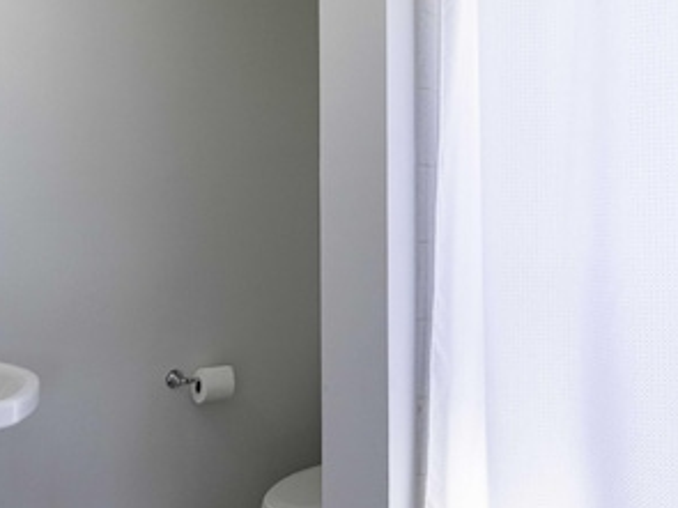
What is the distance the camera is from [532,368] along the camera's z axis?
1.15 metres

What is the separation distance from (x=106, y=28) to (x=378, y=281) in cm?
135

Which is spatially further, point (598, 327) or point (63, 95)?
point (63, 95)

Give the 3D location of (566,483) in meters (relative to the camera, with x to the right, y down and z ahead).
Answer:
(0.40, 0.40, 1.10)

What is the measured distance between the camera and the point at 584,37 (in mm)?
1053

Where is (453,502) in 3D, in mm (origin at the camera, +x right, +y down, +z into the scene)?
(234, 488, 1280)

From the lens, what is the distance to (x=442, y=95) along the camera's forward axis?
1260mm

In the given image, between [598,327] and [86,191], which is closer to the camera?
[598,327]

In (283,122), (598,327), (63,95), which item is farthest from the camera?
(283,122)

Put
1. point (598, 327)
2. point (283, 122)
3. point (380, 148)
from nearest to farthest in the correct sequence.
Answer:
point (598, 327) → point (380, 148) → point (283, 122)

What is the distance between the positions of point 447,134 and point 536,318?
15.7 inches

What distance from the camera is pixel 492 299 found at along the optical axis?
3.96ft

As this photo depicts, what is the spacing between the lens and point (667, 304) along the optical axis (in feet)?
3.17

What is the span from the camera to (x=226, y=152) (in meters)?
2.33

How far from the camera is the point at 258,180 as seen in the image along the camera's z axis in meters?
2.42

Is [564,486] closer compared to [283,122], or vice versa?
[564,486]

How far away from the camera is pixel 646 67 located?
97cm

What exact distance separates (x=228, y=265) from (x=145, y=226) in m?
0.33

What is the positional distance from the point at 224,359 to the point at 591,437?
151cm

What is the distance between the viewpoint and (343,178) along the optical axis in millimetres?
1321

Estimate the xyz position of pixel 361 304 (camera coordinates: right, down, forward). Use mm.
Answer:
(53, 99, 1301)

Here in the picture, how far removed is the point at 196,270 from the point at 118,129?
1.71ft

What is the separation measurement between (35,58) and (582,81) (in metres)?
1.59
